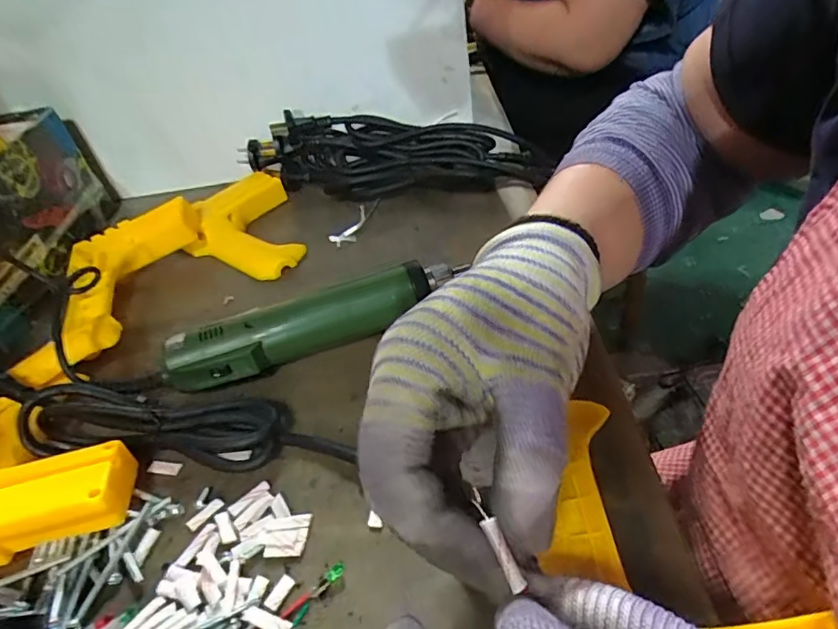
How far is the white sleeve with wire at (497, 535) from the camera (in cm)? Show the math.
Endpoints: (471, 487), (522, 593)
Real size ≈ 3.8 cm
Size in pixels = √((522 − 471)² + (593 − 487)²) = 118 px
Focal length ≈ 530 px
Depth = focal length × real size / size in pixels = 530 × 3.8 / 118 = 17.1 cm
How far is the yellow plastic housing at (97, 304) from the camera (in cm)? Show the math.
Endpoints: (179, 196), (31, 386)
Real size ≈ 19.9 cm
Size in pixels = √((179 − 31)² + (386 − 196)²) = 241 px
Depth = focal length × real size / size in pixels = 530 × 19.9 / 241 = 43.8 cm
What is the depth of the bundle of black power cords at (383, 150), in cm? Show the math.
Endpoints: (246, 150), (553, 170)
Real size ≈ 31.9 cm
Size in pixels = √((553 − 246)² + (170 − 150)²) = 308 px
Depth = focal length × real size / size in pixels = 530 × 31.9 / 308 = 54.9 cm
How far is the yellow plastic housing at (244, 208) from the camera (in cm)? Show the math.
Endpoints: (184, 248), (306, 248)
Real size ≈ 11.9 cm
Size in pixels = 306 − 184 = 122 px
Depth = focal length × real size / size in pixels = 530 × 11.9 / 122 = 51.7 cm
